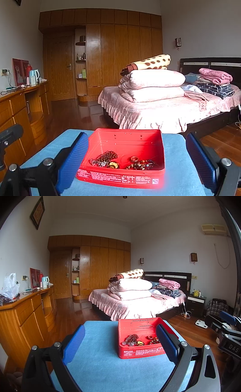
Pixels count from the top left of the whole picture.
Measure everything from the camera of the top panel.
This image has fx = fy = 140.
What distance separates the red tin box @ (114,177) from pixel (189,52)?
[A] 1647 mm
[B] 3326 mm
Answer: B
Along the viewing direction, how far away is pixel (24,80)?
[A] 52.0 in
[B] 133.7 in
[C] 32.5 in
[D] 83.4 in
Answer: D
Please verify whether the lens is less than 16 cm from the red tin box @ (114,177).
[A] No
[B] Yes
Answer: A
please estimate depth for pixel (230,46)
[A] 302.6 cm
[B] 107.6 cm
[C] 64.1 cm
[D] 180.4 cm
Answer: D
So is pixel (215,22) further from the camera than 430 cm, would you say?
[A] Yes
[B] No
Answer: B
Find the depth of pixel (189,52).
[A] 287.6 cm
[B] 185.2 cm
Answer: A
